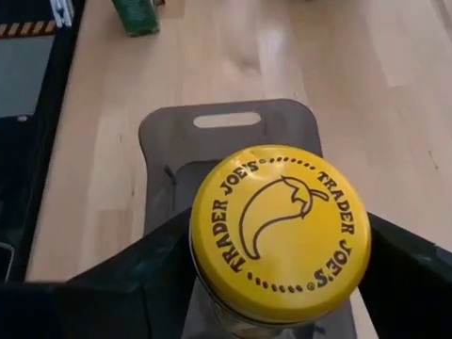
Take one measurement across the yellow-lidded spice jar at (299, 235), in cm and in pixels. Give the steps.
Actual size: about 4.6 cm
Endpoints: (189, 235), (370, 235)
Size in the image = 370 - 189 = 181 px
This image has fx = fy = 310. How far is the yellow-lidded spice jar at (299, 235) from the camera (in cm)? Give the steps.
Distance = focal length * actual size / size in the image = 310 * 4.6 / 181 = 7.9 cm
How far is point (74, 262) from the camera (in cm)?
27.9
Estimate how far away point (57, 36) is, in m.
0.402
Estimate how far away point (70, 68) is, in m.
0.382
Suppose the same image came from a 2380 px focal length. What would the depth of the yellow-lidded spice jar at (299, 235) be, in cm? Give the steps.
Distance = focal length * actual size / size in the image = 2380 * 4.6 / 181 = 60.5 cm
